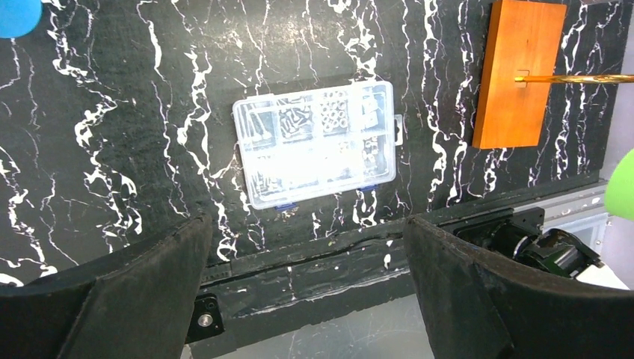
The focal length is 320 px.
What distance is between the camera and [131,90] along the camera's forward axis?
367 millimetres

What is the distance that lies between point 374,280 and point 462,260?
479 millimetres

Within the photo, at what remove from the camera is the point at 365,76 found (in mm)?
441

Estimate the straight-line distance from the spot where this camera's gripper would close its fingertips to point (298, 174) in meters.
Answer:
0.267

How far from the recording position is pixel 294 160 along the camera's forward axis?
16.12 inches

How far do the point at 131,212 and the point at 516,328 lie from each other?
43.1 centimetres

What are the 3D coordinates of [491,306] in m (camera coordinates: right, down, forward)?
(0.044, 0.030, 0.078)

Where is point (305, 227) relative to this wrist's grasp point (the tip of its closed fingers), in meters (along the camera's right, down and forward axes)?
(-0.006, 0.049, 0.333)

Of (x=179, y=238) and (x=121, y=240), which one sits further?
(x=121, y=240)

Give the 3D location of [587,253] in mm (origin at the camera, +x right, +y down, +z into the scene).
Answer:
(392, 100, 453)

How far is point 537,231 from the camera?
0.592m

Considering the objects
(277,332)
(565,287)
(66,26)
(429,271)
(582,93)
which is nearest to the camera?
(565,287)

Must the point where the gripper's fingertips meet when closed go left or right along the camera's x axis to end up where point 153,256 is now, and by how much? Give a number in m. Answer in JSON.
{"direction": "left", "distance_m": 0.045}

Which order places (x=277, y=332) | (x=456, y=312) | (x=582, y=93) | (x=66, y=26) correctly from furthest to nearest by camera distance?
(x=582, y=93)
(x=277, y=332)
(x=66, y=26)
(x=456, y=312)

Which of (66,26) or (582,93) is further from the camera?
(582,93)

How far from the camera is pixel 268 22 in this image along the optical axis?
38.7 cm

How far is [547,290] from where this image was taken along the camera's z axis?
6.4 centimetres

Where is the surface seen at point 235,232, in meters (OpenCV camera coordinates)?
(-0.105, 0.070, 0.453)

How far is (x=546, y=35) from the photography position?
480 millimetres

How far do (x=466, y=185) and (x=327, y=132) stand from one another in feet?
0.937

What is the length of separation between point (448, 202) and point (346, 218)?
0.184 meters

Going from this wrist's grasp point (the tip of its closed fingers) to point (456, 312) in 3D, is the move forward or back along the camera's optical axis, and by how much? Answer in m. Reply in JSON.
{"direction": "back", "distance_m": 0.052}

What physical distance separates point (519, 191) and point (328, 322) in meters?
0.417

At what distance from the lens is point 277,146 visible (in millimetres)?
397

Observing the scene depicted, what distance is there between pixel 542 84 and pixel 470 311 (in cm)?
55.8

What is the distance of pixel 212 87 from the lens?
39.1cm

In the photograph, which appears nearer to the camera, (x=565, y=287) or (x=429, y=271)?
(x=565, y=287)
